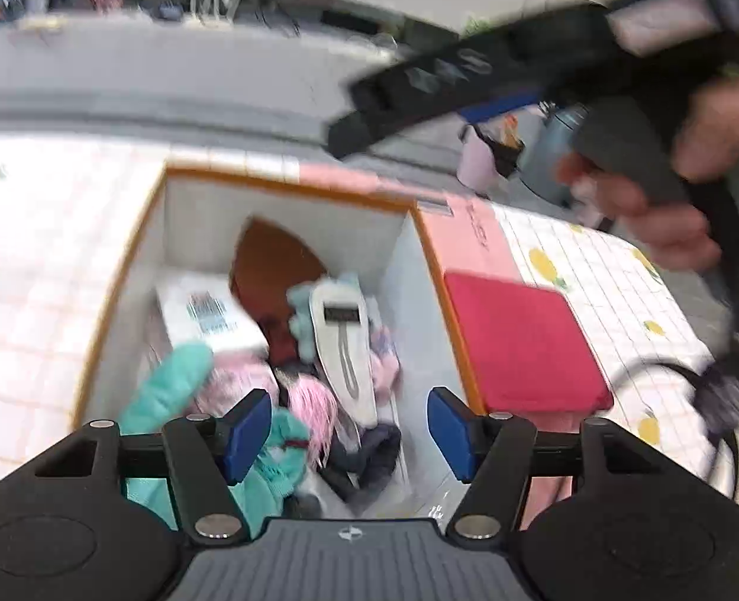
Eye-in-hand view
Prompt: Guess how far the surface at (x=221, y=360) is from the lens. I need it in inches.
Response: 11.4 inches

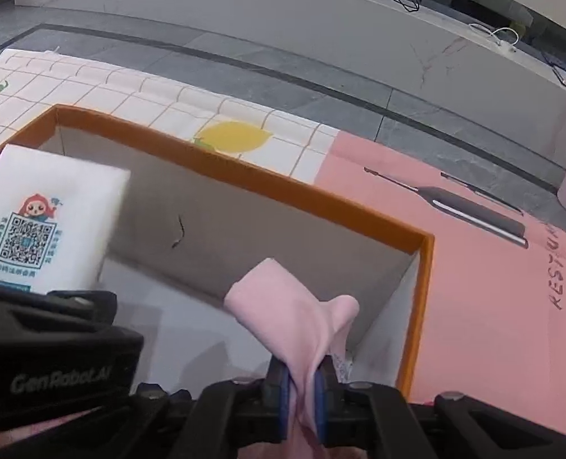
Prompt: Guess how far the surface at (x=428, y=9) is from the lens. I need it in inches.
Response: 53.6 inches

